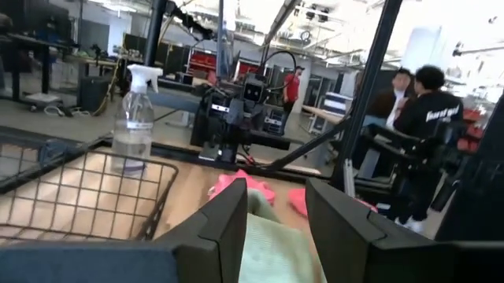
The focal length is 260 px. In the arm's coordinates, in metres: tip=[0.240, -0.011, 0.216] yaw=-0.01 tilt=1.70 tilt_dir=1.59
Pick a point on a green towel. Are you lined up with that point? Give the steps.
Green towel: at (277, 259)
Spot straight below the gripper: below the image
Gap right in the image ≈ 0.057 m
Gap up in the image ≈ 0.190 m
Image right, in the arm's axes = (cos(yaw), sin(yaw)) = (cos(-0.01), sin(-0.01)) = (1.000, -0.010)
Image up, in the arm's axes = (-sin(yaw), cos(yaw)) = (0.010, 1.000)
Move = gap right · image right + gap up · image up = 0.057 · (1.000, -0.010) + 0.190 · (0.010, 1.000) = (0.059, 0.189) m
Goal = tip + move = (0.240, -0.011) + (0.059, 0.189) = (0.299, 0.178) m
Length of the move = √(0.059² + 0.189²) = 0.198 m
Lined up (within 0.02 m)? 0.198 ≥ 0.02, so no
